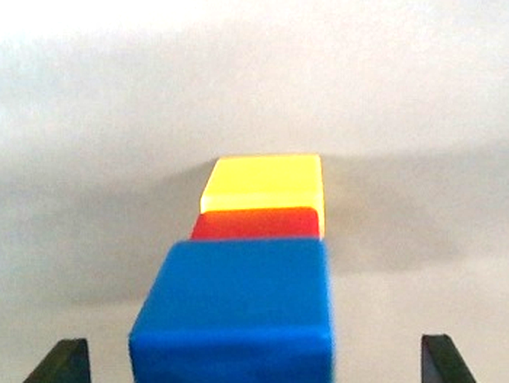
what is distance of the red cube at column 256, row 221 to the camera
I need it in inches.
8.7 in
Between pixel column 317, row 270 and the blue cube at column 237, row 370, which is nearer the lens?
The blue cube at column 237, row 370
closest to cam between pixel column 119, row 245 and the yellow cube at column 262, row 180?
The yellow cube at column 262, row 180
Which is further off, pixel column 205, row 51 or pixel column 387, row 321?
Pixel column 387, row 321
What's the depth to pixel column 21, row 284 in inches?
12.3 in
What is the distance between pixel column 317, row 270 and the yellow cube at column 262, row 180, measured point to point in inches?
3.4 in
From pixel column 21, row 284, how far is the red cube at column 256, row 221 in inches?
6.2 in
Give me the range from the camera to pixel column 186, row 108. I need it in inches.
10.5 in
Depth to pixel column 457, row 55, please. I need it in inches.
9.7 in
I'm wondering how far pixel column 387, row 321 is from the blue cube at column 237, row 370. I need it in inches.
7.1 in
